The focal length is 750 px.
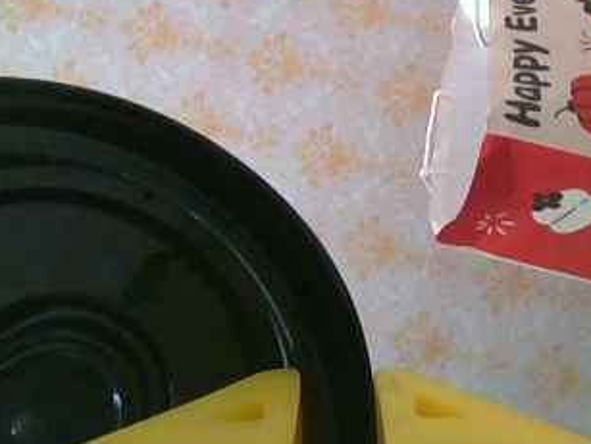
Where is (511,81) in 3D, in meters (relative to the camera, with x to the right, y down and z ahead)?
(0.113, -0.073, 0.382)

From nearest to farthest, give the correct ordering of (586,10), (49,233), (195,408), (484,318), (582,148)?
(195,408), (49,233), (582,148), (586,10), (484,318)

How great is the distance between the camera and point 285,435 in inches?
2.99

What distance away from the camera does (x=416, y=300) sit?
68.1 cm

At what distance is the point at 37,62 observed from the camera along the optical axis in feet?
2.261

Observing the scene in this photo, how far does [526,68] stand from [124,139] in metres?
0.334

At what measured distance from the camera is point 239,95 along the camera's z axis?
68.6cm

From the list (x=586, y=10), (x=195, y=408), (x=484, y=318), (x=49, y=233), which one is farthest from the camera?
(x=484, y=318)

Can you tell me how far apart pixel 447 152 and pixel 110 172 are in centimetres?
38.6

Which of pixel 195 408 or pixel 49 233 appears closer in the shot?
pixel 195 408

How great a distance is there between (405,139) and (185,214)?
0.597 metres

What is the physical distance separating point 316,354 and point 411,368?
23.62 inches

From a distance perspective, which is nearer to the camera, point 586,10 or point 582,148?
point 582,148

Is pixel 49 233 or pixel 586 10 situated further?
pixel 586 10

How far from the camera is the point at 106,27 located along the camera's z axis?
689mm

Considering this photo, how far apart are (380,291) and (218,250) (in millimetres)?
588

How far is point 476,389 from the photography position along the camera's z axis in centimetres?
67.9

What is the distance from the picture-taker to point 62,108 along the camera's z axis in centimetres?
9.3

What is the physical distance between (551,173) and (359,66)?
1.091 ft

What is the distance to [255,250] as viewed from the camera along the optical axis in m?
0.100

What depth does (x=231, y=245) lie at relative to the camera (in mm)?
101

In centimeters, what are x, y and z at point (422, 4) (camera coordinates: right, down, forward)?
(11.9, -20.4, 68.3)

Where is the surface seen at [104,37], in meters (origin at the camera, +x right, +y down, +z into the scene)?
(-0.176, -0.171, 0.689)
